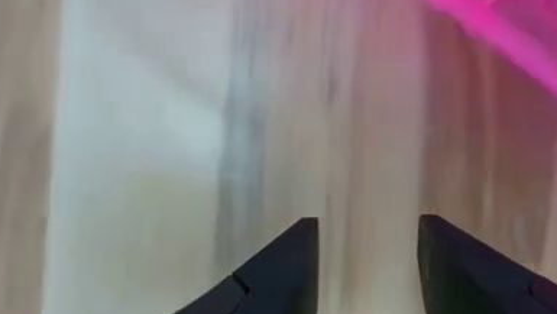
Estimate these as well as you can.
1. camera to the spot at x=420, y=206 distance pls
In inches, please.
About 4.8 inches.
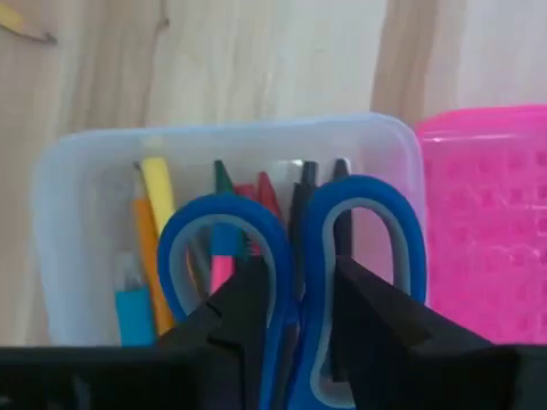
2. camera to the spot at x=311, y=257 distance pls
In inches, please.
About 3.9 inches.
